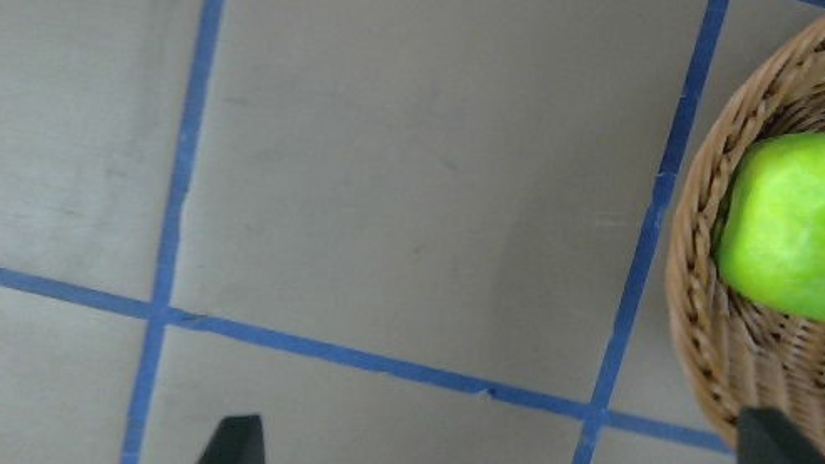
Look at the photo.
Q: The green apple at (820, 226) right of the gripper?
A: yep
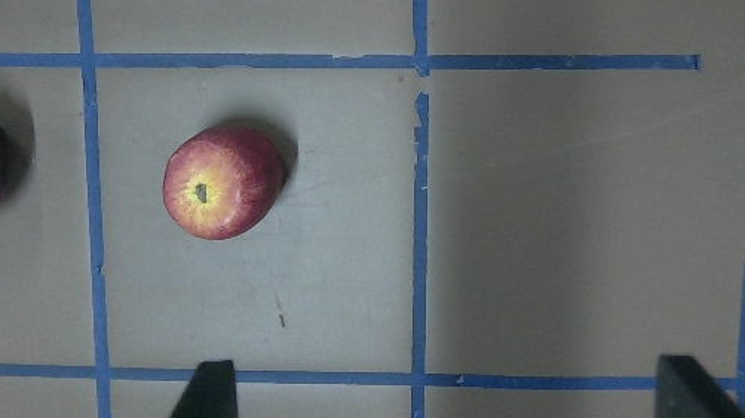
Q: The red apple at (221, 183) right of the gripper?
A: nope
